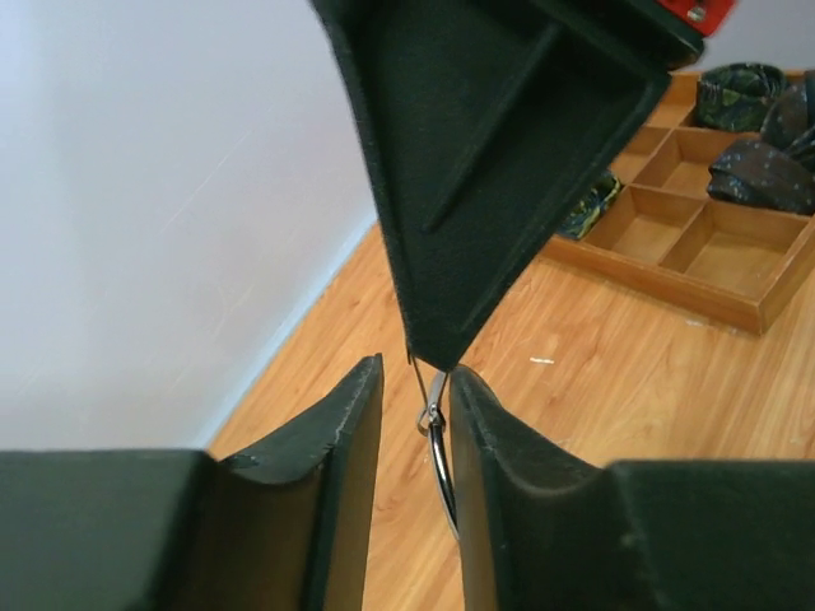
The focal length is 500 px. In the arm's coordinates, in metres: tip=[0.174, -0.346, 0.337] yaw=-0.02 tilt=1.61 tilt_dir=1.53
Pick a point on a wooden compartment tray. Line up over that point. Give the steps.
Wooden compartment tray: at (731, 264)
Spot straight below the gripper: (651, 600)
Error right in the image ≈ 0.148 m
Error up in the image ≈ 0.258 m
Image right, in the arm's axes = (cos(yaw), sin(yaw)) = (cos(-0.02), sin(-0.02)) = (1.000, -0.020)
Image up, in the arm's axes = (-sin(yaw), cos(yaw)) = (0.020, 1.000)
Move = error right × image right + error up × image up = 0.148 × (1.000, -0.020) + 0.258 × (0.020, 1.000) = (0.153, 0.255) m
New position = tip + move = (0.174, -0.346) + (0.153, 0.255) = (0.327, -0.091) m
Length of the move = √(0.153² + 0.255²) = 0.297 m
Lined up before moving (within 0.02 m)? 0.297 ≥ 0.02, so no
